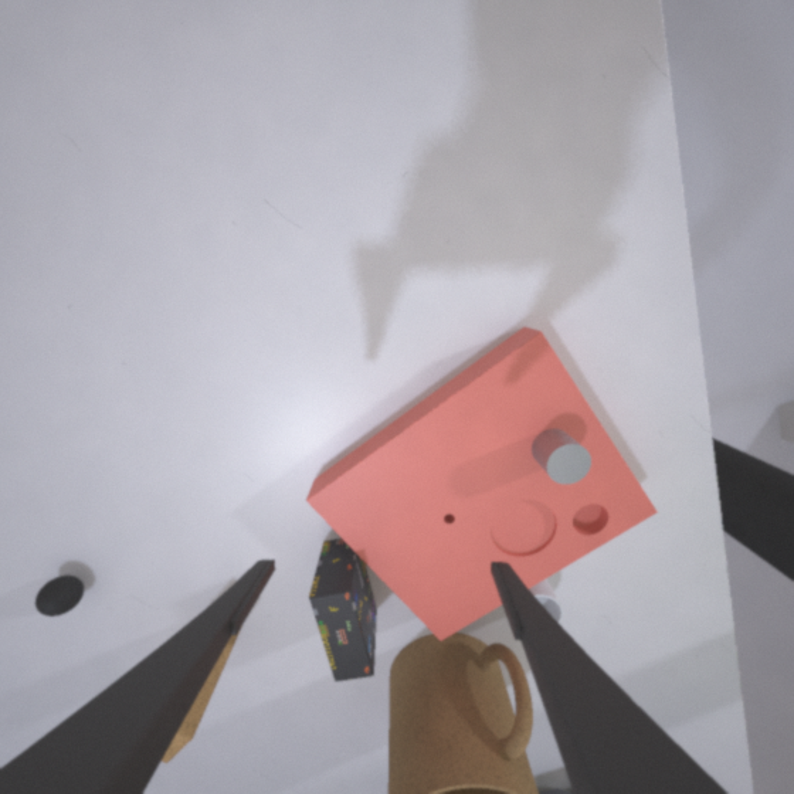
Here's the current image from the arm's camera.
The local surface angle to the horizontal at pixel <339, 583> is 90 degrees.
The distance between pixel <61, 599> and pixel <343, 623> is 198mm.
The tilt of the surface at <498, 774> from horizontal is 89 degrees.
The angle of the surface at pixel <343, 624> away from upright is 90 degrees.
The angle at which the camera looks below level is 74 degrees.
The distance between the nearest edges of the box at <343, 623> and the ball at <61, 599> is 175mm.
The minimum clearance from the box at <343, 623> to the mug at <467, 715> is 42mm.
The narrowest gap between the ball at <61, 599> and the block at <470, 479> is 186mm.
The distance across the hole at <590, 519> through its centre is 23mm.
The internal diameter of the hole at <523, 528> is 42mm.
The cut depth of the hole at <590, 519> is 9mm.
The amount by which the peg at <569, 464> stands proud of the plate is 23mm.
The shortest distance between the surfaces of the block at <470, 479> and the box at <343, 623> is 4mm.
